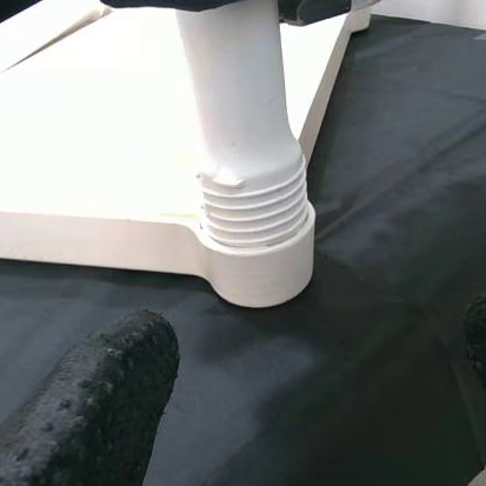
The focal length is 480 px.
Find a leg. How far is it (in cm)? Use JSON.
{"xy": [254, 207], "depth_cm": 20.4}
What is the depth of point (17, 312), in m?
0.25
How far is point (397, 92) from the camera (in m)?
0.43
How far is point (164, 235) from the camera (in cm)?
24.8
